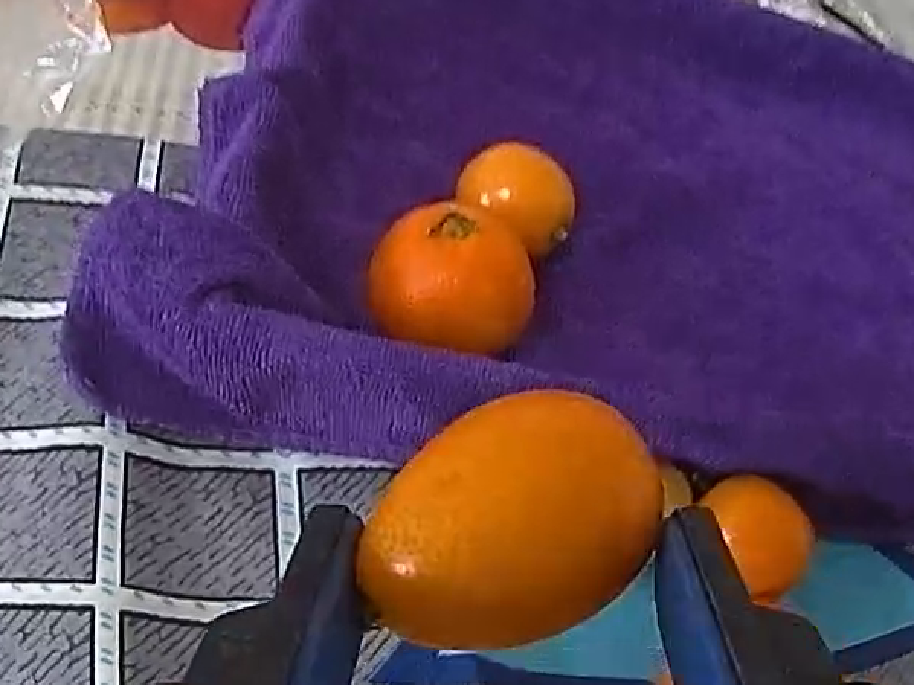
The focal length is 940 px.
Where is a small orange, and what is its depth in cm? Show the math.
Pixel: (452, 276)
Endpoints: (371, 260), (534, 292)
Size in the image = √((534 - 371)² + (292 - 260)²) = 166 px
Real size ≈ 4.1 cm
Distance from the camera = focal length · real size / size in the image = 940 · 4.1 / 166 = 23.2 cm
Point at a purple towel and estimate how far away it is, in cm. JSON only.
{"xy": [792, 202], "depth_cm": 33.3}
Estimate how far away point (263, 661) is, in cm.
8.3
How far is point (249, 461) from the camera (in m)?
0.218
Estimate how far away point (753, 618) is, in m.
0.090
